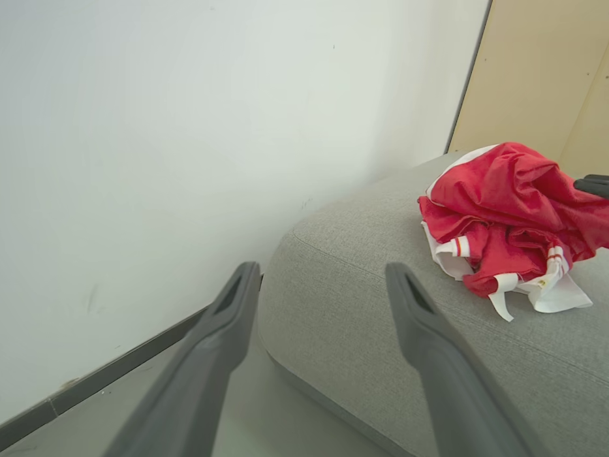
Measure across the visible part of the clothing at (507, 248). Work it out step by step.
Actual size: about 15.6 cm
Opposite edges: (473, 292), (566, 175)
Size in the image = sqrt((566 - 473)^2 + (292 - 175)^2) = 149 px
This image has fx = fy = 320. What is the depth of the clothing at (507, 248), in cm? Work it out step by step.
Depth = focal length * actual size / size in the image = 320 * 15.6 / 149 = 33.5 cm
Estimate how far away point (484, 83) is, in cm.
158.7
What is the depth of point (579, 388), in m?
0.312
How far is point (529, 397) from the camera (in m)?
0.328
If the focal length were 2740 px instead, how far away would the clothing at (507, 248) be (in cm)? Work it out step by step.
Depth = focal length * actual size / size in the image = 2740 * 15.6 / 149 = 286.9 cm
